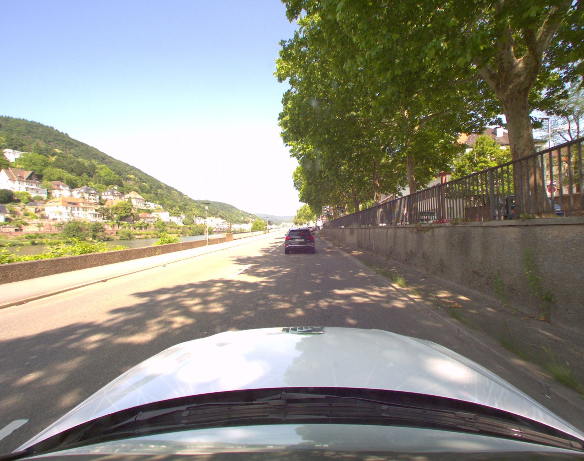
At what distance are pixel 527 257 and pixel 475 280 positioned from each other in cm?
141

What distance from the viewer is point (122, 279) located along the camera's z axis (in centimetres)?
937

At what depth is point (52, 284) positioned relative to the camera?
857 cm

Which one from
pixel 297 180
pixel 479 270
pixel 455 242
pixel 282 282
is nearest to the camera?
pixel 479 270

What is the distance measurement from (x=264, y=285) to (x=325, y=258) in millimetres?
6230

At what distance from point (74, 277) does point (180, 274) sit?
12.5 feet

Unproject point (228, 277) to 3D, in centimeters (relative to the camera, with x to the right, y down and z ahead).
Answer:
(-200, 144, 836)

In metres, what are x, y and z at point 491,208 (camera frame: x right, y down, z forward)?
(3.79, -0.42, 4.89)

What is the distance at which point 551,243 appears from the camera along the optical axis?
354 centimetres

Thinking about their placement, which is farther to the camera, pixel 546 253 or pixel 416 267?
pixel 416 267

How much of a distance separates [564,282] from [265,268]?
26.4 feet

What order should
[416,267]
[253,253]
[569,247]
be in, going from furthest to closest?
[253,253], [416,267], [569,247]

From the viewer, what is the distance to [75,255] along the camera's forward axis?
13136 mm

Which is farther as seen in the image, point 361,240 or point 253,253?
point 253,253

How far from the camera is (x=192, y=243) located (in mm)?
23154

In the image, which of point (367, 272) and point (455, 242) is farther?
point (367, 272)

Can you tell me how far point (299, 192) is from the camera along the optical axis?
150 ft

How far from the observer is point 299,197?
44.8 metres

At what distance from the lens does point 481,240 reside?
195 inches

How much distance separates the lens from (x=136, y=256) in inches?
614

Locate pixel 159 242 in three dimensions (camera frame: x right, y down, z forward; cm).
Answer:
(-1059, 89, 2139)

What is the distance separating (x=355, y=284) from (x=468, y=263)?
2.62m

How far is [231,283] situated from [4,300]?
534 cm
